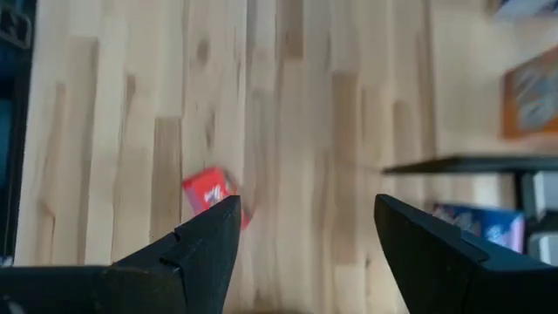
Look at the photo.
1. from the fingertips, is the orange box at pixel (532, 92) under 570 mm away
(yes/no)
yes
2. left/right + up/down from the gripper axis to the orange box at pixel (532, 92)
right 210 mm, up 22 mm
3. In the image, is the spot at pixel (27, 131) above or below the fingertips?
above
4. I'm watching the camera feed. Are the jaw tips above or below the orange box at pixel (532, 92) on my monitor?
below
